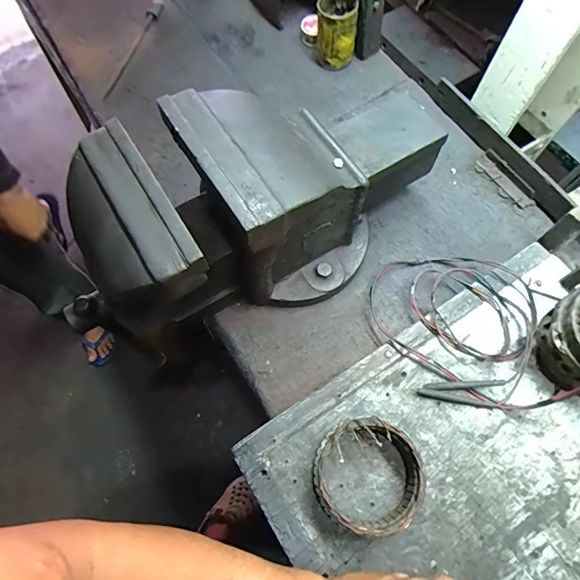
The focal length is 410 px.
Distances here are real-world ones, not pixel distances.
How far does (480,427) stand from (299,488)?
25.7 cm

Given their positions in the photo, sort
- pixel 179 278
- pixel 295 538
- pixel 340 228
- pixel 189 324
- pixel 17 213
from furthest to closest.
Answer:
pixel 189 324 → pixel 17 213 → pixel 340 228 → pixel 295 538 → pixel 179 278

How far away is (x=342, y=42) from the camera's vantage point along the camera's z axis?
77.7cm

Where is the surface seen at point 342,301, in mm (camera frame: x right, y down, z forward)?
(83, 19, 646)

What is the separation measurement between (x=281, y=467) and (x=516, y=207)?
1.933 feet

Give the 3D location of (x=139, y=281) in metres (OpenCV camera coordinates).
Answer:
(-0.139, -0.008, 0.375)

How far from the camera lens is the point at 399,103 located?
1.986ft

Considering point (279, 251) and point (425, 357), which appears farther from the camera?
point (425, 357)

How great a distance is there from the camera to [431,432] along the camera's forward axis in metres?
0.548

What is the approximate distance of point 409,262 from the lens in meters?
0.679

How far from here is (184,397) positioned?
1348 mm

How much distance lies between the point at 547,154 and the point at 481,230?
78.6 centimetres

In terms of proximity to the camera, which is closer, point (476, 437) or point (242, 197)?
point (242, 197)

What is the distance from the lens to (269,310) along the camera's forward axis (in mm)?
633

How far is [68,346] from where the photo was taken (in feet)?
4.592

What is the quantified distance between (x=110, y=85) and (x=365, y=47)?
1.652 feet

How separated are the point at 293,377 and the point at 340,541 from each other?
0.214 metres

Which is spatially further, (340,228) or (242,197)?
(340,228)

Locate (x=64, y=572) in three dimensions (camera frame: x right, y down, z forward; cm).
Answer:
(-16.9, 21.1, 30.3)

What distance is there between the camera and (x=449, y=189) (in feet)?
2.423

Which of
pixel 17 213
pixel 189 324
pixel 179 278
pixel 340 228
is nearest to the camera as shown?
pixel 179 278

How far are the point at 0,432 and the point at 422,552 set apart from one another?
139.6 centimetres

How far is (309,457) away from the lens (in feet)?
1.763
